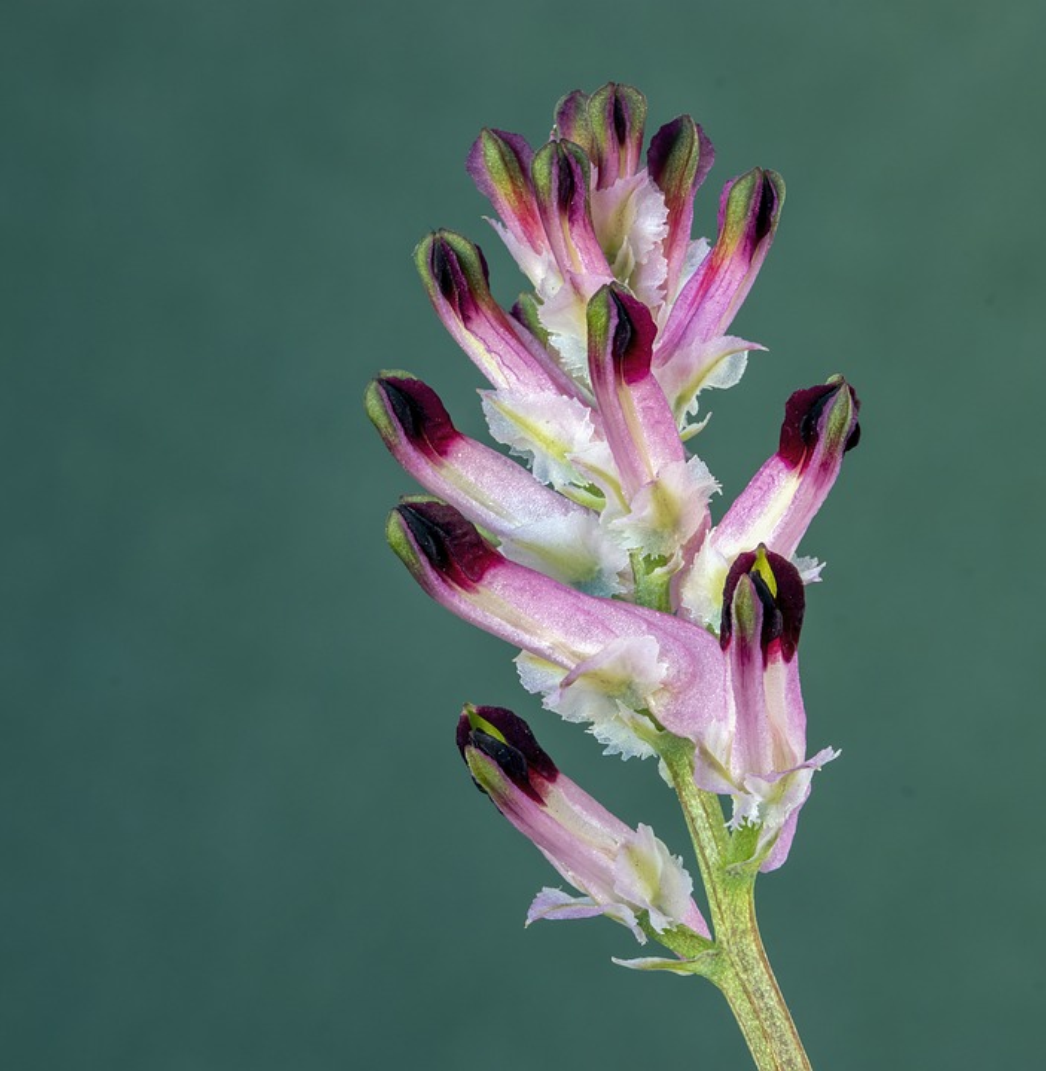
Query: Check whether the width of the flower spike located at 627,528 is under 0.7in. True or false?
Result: True
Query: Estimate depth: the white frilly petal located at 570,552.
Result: 1.5in
